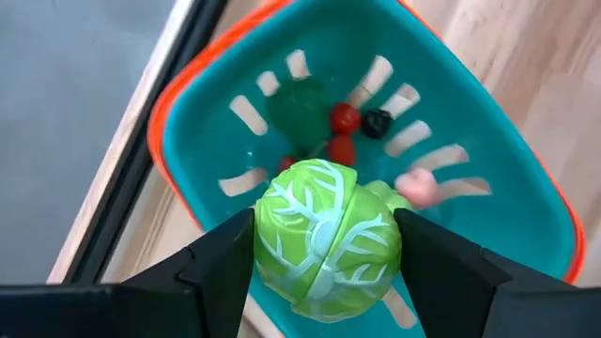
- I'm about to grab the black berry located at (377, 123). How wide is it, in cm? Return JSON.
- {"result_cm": 2.2}
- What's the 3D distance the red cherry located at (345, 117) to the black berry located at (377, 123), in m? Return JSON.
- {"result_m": 0.026}
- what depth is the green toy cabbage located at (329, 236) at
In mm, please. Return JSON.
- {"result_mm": 88}
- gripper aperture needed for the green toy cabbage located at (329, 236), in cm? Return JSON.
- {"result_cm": 4.7}
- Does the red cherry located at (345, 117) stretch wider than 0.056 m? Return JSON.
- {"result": false}
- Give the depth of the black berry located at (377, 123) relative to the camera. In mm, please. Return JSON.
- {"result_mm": 240}
